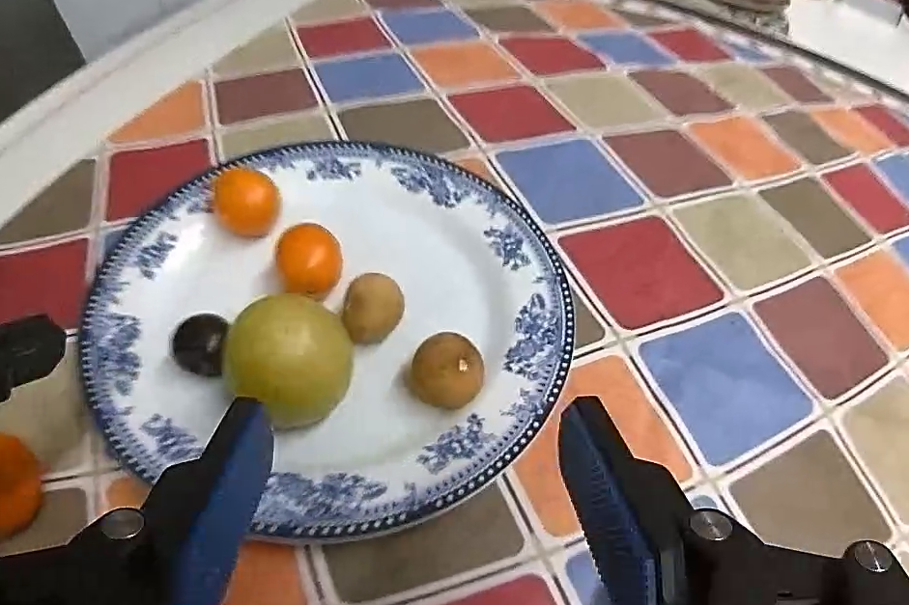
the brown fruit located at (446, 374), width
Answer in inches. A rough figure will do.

The brown fruit located at (446, 374): about 1in.

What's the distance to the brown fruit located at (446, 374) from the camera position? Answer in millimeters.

About 214mm.

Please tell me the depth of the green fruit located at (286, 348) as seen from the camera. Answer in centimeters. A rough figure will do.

Estimated at 20cm.

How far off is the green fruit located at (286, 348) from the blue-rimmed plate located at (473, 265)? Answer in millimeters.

109mm

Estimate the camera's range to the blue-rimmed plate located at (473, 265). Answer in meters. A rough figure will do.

The camera is 0.28m from the blue-rimmed plate located at (473, 265).

